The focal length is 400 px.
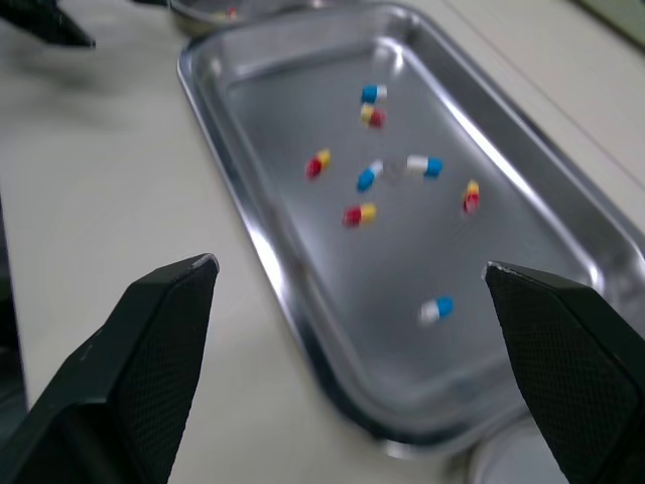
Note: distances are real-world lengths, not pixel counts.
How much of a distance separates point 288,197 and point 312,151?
0.134ft

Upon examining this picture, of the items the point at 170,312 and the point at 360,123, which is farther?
the point at 360,123

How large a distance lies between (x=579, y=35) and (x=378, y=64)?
0.21m

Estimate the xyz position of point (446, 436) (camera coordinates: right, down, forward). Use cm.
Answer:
(5.1, 7.9, 16.0)

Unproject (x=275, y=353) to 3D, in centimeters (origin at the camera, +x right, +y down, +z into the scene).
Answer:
(-2.3, 5.4, 19.5)

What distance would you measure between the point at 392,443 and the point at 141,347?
0.423 ft

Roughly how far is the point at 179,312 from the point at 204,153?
0.20 metres

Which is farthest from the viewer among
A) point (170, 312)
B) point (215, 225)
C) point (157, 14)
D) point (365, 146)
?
point (157, 14)

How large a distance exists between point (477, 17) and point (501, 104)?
0.430 ft

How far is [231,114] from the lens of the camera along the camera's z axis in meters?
0.27

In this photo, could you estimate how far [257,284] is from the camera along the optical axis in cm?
21.2

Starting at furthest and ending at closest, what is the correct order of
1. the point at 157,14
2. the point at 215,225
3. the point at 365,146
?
the point at 157,14 > the point at 365,146 > the point at 215,225

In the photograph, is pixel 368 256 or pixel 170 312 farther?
pixel 368 256

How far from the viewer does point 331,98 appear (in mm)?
289

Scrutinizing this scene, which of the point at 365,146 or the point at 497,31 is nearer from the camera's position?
the point at 365,146

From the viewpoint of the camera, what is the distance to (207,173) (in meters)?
0.24

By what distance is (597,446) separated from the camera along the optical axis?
6.3 cm

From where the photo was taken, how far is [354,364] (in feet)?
0.63

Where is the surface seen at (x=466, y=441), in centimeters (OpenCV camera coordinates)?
(6.0, 8.2, 16.2)

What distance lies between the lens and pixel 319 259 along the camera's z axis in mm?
223

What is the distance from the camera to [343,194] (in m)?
0.25

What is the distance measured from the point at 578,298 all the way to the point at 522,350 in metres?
0.02

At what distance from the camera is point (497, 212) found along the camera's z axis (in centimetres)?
25.3
